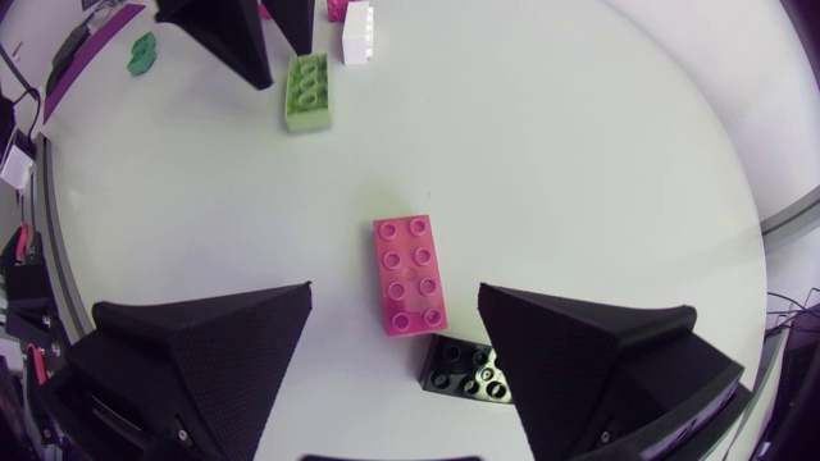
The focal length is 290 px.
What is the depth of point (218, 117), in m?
0.200
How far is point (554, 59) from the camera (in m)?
0.246
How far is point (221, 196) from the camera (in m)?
0.177
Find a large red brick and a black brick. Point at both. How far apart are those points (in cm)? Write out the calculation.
Large red brick: at (410, 273), depth ≈ 14.9 cm
Black brick: at (467, 369), depth ≈ 13.1 cm
Gap across the image ≈ 5.6 cm
Depth gap = 14.9 - 13.1 = 1.8 cm
Total distance = sqrt(gap across the image^2 + depth gap^2) = sqrt(5.6^2 + 1.8^2) = 5.9 cm
